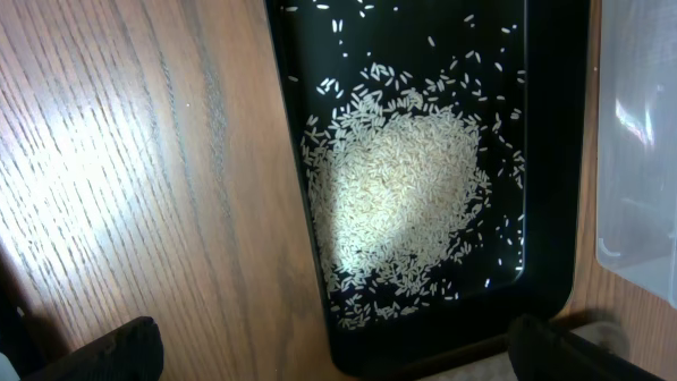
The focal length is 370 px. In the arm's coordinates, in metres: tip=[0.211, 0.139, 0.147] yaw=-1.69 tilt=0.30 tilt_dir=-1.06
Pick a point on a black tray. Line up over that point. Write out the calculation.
Black tray: pixel (371, 349)
Going straight down, the gripper lands at: (273, 191)
Gap right in the image ≈ 0.069 m
Gap up in the image ≈ -0.124 m
Image right, in the arm's axes = (cos(yaw), sin(yaw)) = (cos(-1.69), sin(-1.69)) = (-0.119, -0.993)
Image up, in the arm's axes = (-sin(yaw), cos(yaw)) = (0.993, -0.119)
Move = gap right × image right + gap up × image up = 0.069 × (-0.119, -0.993) + (-0.124) × (0.993, -0.119) = (-0.131, -0.054) m
New position = tip + move = (0.211, 0.139) + (-0.131, -0.054) = (0.080, 0.085) m
Length of the move = √((-0.131)² + (-0.054)²) = 0.142 m
Already lined up (within 0.02 m)? 0.142 ≥ 0.02, so no
